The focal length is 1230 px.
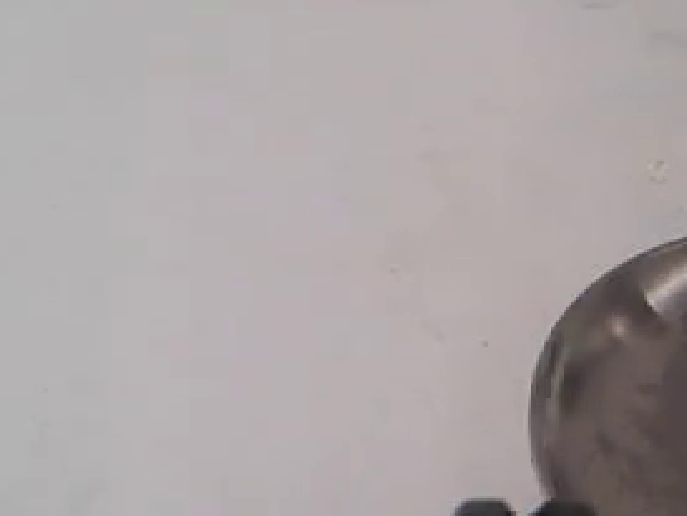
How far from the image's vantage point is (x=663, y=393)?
392 mm

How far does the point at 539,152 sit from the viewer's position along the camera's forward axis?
54.2 cm

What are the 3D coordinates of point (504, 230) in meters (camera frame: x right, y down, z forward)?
(0.063, -0.011, 0.483)

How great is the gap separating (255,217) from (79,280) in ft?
0.241

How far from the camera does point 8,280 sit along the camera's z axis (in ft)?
1.455

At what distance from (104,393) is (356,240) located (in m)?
0.122

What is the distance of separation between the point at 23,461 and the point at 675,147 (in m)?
0.323

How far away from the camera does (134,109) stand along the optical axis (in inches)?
22.18

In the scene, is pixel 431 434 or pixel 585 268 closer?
pixel 431 434

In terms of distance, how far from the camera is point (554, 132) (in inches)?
22.07

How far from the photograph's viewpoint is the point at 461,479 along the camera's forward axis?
1.180ft

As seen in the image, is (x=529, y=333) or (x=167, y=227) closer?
(x=529, y=333)

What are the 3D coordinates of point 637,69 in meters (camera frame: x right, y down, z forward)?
(0.152, -0.098, 0.629)

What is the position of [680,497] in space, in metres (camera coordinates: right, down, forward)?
(0.098, 0.070, 0.353)

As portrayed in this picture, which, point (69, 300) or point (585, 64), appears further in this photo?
point (585, 64)

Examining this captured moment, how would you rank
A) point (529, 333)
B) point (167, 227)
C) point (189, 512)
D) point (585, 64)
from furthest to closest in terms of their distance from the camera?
point (585, 64), point (167, 227), point (529, 333), point (189, 512)

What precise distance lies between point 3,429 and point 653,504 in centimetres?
19.0

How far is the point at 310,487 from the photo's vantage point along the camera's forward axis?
35.8 cm

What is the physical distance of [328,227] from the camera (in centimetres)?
48.1

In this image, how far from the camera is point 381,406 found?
0.388 metres

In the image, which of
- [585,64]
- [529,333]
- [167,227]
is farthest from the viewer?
[585,64]

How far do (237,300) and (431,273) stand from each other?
0.234 ft

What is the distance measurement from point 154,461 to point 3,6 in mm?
366
